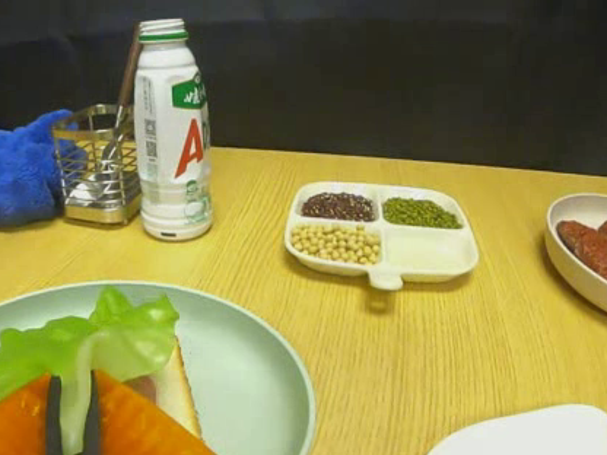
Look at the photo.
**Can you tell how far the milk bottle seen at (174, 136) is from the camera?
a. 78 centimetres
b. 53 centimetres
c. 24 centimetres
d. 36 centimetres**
d

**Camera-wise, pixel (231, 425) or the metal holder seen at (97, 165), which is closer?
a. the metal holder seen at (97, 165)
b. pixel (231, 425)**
b

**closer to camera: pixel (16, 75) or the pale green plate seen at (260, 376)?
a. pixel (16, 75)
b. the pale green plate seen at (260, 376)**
b

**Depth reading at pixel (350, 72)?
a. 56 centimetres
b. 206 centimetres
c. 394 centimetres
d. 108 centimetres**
a

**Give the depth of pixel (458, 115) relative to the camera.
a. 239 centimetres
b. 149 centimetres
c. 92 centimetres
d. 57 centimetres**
d

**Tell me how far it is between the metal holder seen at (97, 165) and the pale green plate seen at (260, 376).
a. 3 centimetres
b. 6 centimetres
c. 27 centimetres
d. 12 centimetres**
c

